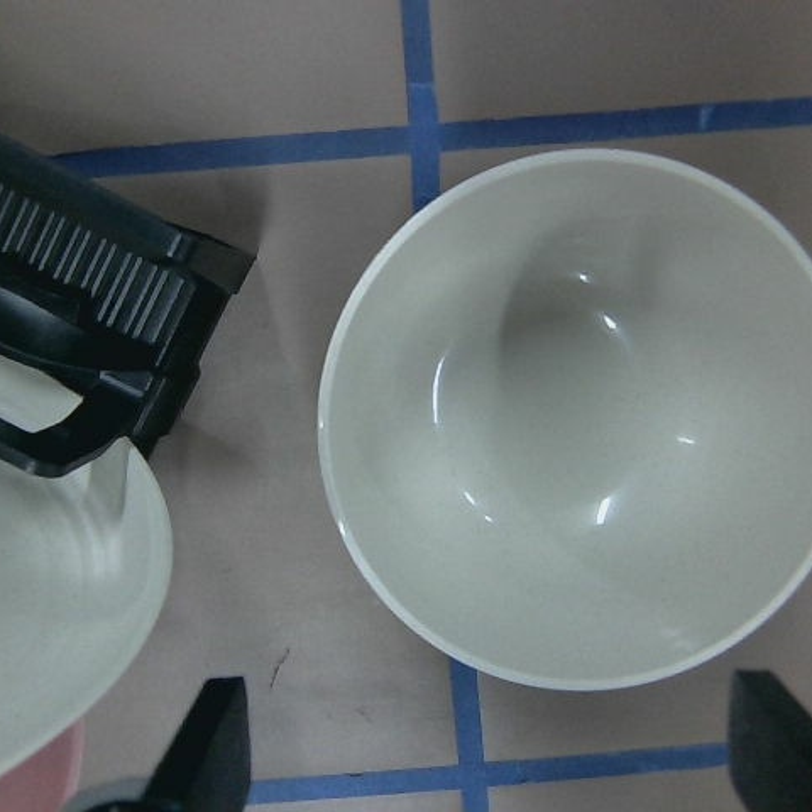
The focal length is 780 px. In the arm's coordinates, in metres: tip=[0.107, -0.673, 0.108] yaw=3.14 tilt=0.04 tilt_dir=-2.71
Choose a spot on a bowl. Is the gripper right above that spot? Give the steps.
Bowl: at (589, 415)
Spot straight below the gripper: (452, 554)
Error right in the picture ≈ 0.053 m
Error up in the picture ≈ 0.041 m
Picture right, in the arm's axes = (cos(yaw), sin(yaw)) = (cos(3.14), sin(3.14)) = (-1.000, 0.002)
Picture up, in the arm's axes = (-sin(yaw), cos(yaw)) = (-0.002, -1.000)
Move = error right × picture right + error up × picture up = 0.053 × (-1.000, 0.002) + 0.041 × (-0.002, -1.000) = (-0.053, -0.041) m
Target = tip + move = (0.107, -0.673) + (-0.053, -0.041) = (0.054, -0.714) m
Length of the move = √((-0.053)² + (-0.041)²) = 0.067 m
Lined up (within 0.02 m)? 0.067 ≥ 0.02, so no
